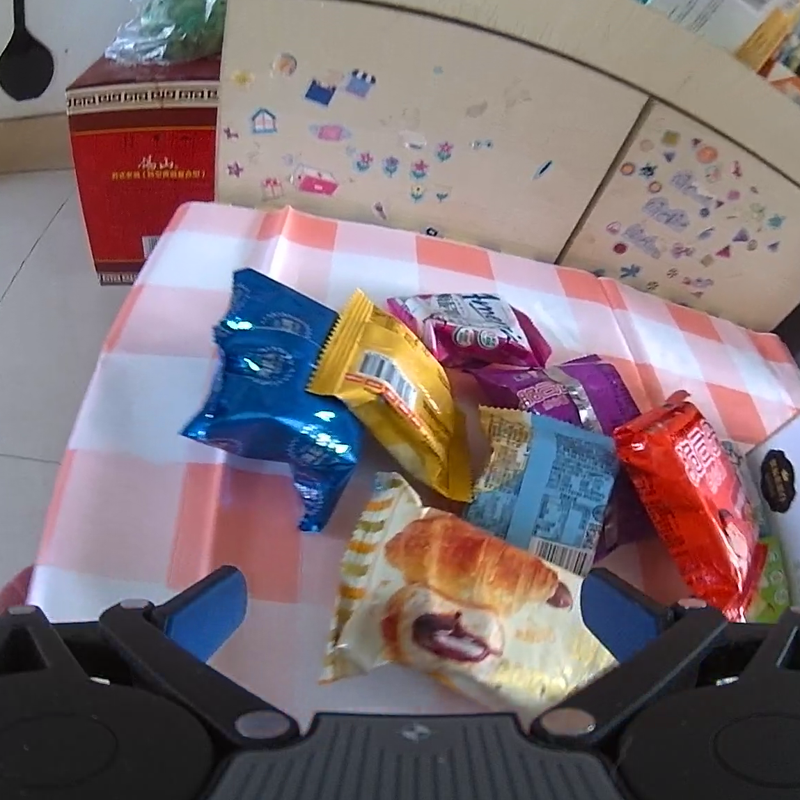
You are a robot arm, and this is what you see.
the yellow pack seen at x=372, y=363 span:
8 centimetres
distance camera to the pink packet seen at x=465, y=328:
24 centimetres
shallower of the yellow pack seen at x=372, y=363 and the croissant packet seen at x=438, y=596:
the croissant packet
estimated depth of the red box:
40 centimetres
